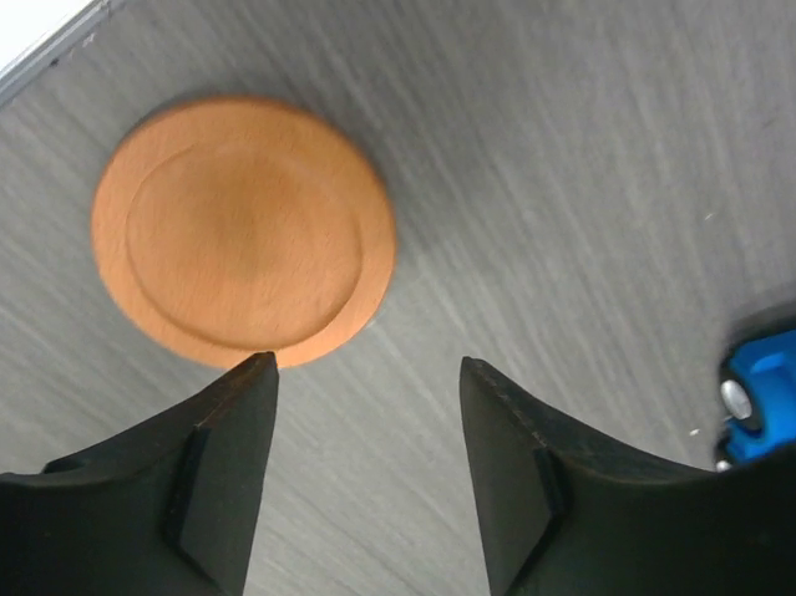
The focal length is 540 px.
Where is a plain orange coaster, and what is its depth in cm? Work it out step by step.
Position in the image: (243, 230)
Opposite edges: (91, 232), (395, 232)
Size in the image = 395 − 91 = 304 px
Real size ≈ 8.8 cm
Depth = focal length × real size ÷ size in the image = 540 × 8.8 ÷ 304 = 15.6 cm
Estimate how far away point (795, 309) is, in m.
0.198
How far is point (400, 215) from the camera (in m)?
0.167
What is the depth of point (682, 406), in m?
0.221
